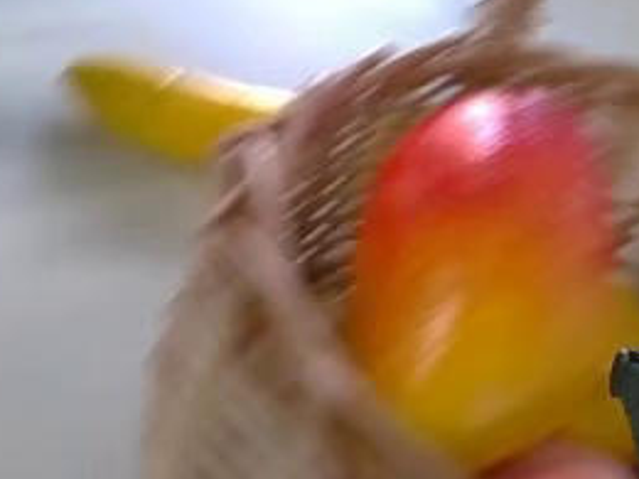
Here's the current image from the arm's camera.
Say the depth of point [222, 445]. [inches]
7.9 inches.
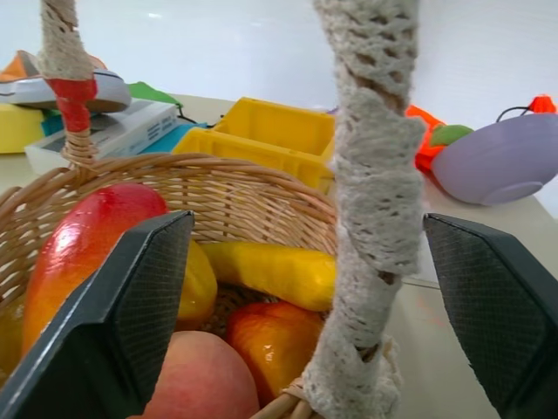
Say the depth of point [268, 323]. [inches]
7.5 inches.
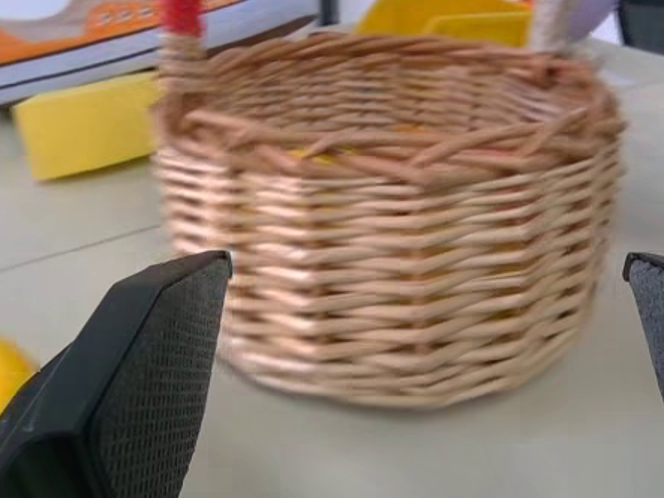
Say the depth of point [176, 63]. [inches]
8.0 inches.
